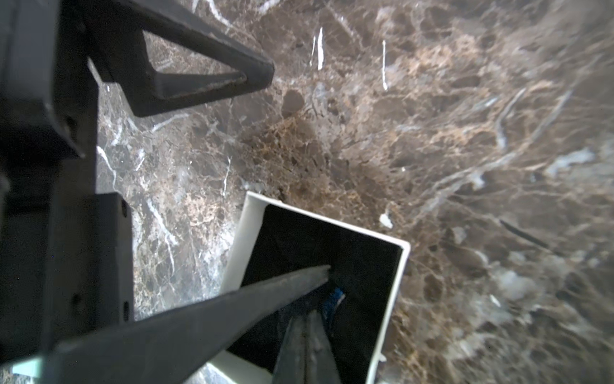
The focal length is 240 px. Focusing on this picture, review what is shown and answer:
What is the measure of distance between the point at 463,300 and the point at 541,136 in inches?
2.77

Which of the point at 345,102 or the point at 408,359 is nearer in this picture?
the point at 408,359

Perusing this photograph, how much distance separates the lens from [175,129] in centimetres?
18.8

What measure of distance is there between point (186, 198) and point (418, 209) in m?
0.150

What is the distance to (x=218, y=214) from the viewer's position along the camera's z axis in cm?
15.7

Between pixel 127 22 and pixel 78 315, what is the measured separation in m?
0.097

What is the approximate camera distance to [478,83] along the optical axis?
0.111 m

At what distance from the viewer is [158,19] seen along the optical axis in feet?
0.300

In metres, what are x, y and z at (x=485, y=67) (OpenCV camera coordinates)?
(0.082, -0.053, 0.111)

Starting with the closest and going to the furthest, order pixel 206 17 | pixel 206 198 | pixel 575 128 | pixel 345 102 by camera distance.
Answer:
pixel 575 128
pixel 345 102
pixel 206 198
pixel 206 17

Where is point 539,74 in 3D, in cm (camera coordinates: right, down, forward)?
(9.9, -4.7, 10.3)

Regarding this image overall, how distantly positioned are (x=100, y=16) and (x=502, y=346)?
0.190 metres

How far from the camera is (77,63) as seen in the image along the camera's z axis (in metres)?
0.079

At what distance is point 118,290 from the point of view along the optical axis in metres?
0.089

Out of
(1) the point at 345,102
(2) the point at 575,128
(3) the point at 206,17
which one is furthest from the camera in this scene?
(3) the point at 206,17

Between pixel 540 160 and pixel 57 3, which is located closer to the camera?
pixel 57 3

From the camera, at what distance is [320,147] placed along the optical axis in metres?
0.137

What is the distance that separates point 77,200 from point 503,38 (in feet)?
0.601

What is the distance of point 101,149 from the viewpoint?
0.224 m

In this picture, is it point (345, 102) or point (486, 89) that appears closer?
point (486, 89)

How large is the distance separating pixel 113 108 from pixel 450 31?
0.914 ft

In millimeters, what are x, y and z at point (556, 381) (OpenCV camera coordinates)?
(89, 63, 87)

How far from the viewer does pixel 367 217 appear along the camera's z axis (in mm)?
121
